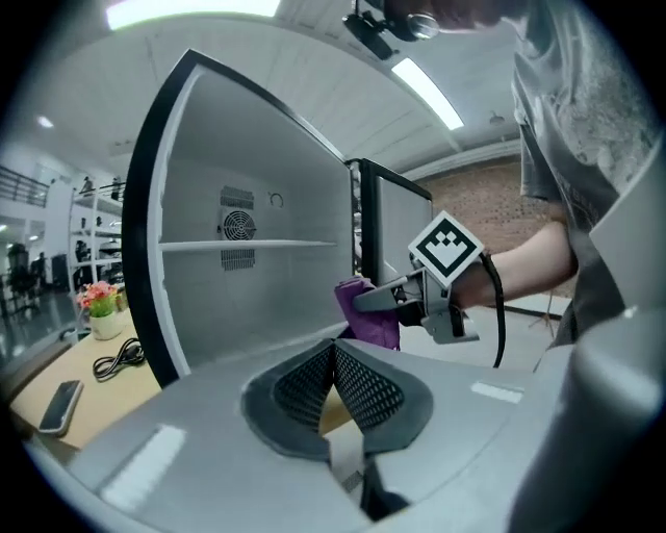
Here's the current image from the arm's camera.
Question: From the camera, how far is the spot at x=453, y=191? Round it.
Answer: 2.29 m

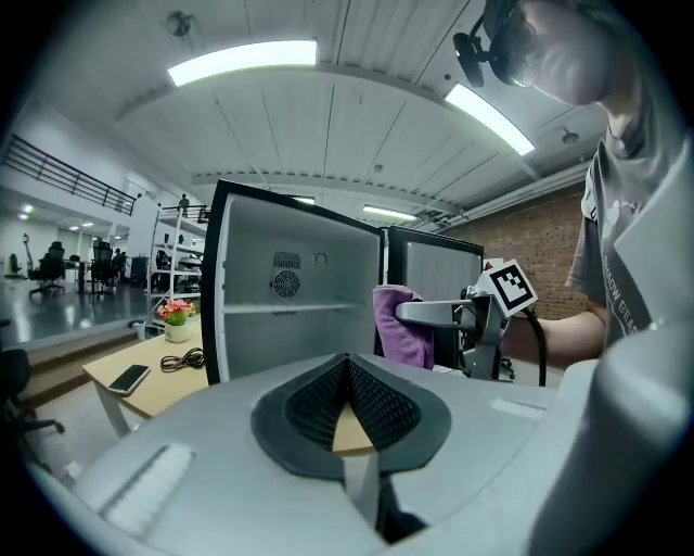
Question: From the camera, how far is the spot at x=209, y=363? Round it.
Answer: 0.20 m

